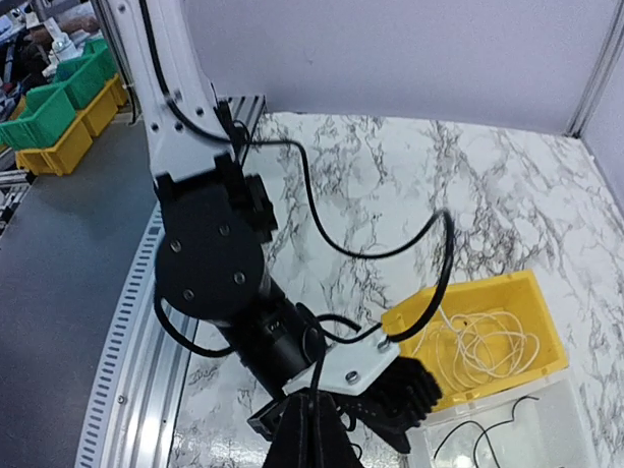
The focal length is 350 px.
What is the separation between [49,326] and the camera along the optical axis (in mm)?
409

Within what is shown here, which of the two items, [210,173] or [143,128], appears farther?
[143,128]

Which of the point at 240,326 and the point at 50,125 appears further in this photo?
the point at 50,125

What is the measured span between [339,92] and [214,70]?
268mm

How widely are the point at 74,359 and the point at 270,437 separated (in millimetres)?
338

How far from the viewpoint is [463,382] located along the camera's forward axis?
0.35m

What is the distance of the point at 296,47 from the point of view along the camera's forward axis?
0.61m

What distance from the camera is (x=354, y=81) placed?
2.177 ft

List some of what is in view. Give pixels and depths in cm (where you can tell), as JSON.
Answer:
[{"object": "yellow bin", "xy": [545, 315], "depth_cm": 31.4}, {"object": "thin black cable", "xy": [316, 376]}, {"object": "pale cord", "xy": [484, 346]}]

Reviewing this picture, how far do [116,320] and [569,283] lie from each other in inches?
25.20

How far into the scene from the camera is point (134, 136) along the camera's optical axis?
0.66 metres

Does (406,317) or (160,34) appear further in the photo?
(406,317)

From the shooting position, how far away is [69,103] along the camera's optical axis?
562 mm

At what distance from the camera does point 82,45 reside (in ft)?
3.60

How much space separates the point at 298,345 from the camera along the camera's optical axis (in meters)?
0.23

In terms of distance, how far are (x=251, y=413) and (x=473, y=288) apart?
0.27 metres

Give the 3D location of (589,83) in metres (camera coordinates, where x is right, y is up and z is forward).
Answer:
(0.613, 0.328, 0.554)

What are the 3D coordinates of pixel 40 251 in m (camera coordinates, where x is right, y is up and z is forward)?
(-0.480, -0.032, 0.492)
